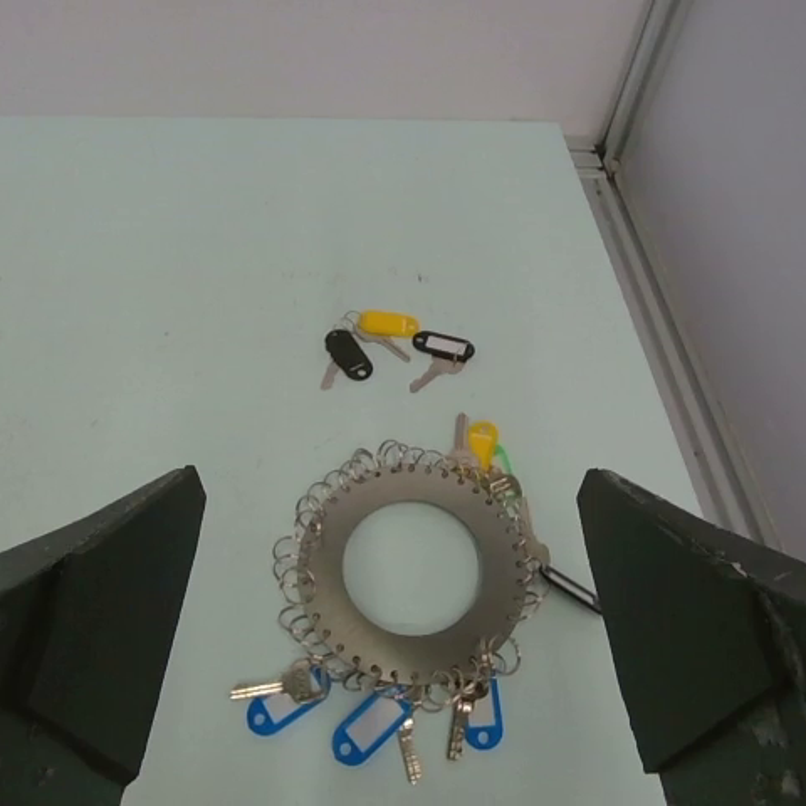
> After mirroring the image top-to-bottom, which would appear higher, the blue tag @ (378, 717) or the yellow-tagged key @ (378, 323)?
The blue tag.
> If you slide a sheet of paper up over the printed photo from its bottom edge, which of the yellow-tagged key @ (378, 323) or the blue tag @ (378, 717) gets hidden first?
The blue tag.
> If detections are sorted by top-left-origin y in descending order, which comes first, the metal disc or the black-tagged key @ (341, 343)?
The metal disc.
